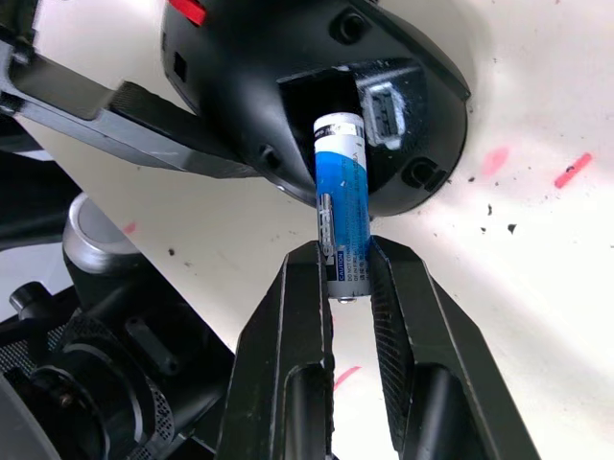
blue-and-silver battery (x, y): 342,201
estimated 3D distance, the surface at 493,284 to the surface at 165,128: 0.108 meters
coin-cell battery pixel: not in frame
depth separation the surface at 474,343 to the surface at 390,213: 0.052 meters
